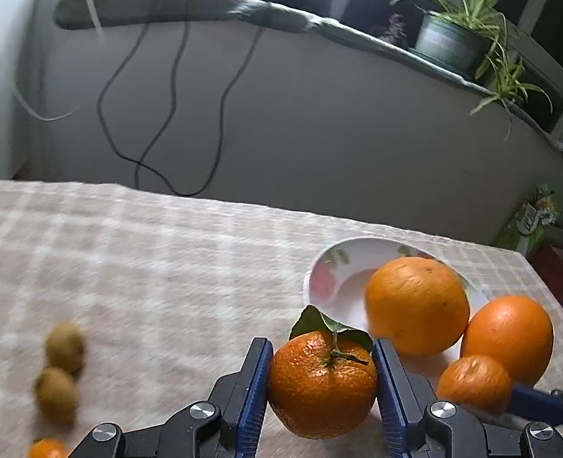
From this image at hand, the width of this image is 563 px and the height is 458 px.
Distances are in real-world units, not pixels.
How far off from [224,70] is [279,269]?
1.200 feet

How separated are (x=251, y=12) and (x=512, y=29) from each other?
1471 mm

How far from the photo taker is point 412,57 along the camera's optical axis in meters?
0.52

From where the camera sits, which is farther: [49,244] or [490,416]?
[49,244]

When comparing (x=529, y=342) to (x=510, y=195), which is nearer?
(x=529, y=342)

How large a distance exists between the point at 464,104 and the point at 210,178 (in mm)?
528

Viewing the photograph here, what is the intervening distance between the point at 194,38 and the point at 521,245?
927 millimetres

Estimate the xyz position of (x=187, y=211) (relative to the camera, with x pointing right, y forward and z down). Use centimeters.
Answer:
(-8.4, 29.2, -1.6)

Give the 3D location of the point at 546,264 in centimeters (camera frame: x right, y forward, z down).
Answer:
(72.8, 70.8, 8.3)

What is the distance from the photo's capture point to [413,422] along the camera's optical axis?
0.215 ft

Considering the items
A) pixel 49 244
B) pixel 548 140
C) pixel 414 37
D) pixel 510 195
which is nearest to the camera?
pixel 49 244

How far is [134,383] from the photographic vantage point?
158 mm

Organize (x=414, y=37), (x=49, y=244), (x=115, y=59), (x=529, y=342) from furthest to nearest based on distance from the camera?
(x=414, y=37), (x=115, y=59), (x=49, y=244), (x=529, y=342)

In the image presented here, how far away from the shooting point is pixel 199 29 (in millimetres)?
432

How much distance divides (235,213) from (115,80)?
13.57 inches

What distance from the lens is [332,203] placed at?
0.69 meters

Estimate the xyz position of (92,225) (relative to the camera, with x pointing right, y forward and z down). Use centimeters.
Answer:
(-15.5, 24.2, -0.6)

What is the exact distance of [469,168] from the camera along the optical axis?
682mm

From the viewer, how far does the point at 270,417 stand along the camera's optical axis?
16.4 cm

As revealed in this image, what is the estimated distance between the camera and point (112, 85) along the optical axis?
0.45 metres

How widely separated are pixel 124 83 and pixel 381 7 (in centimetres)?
108.4

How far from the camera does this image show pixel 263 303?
0.23m

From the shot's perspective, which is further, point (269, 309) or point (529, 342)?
point (269, 309)
